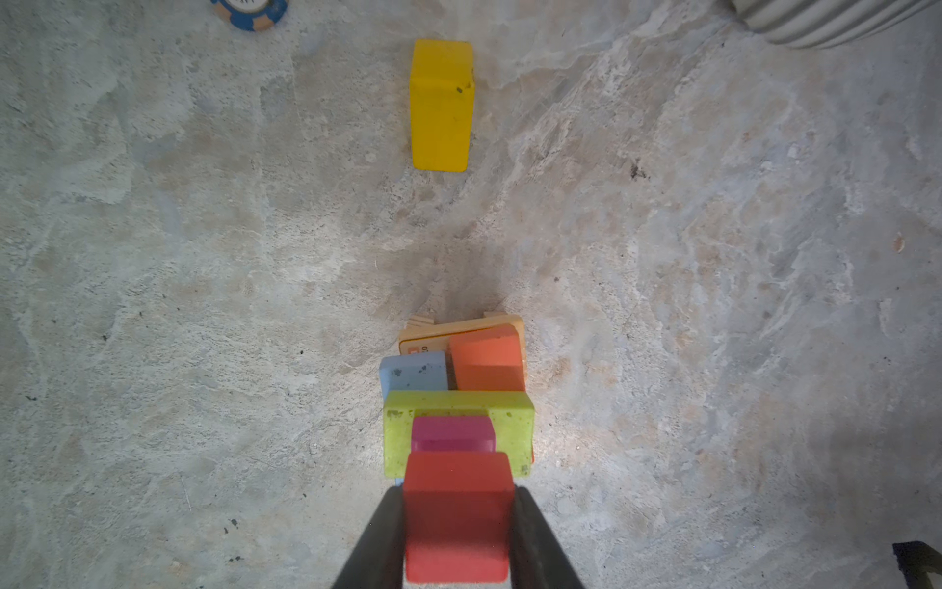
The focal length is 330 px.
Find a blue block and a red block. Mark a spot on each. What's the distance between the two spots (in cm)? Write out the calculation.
Blue block: pixel (417, 371), depth: about 14.2 cm
Red block: pixel (485, 350), depth: about 14.1 cm
Difference in the image plane: about 3.0 cm
Depth difference = 14.2 - 14.1 = 0.1 cm
Distance = sqrt(difference in the image plane^2 + depth difference^2) = sqrt(3.0^2 + 0.1^2) = 3.0 cm
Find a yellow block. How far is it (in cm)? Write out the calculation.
Location: (443, 72)
Opposite edges: (410, 103), (472, 108)
Size in the image = sqrt((472 - 410)^2 + (108 - 103)^2) = 62 px
Real size: about 2.9 cm
Depth = focal length * real size / size in the image = 330 * 2.9 / 62 = 15.4 cm
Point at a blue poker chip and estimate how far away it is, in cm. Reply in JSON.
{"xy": [250, 21], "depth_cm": 16.1}
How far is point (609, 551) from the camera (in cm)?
23.8
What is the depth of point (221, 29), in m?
0.16
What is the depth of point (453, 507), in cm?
8.2
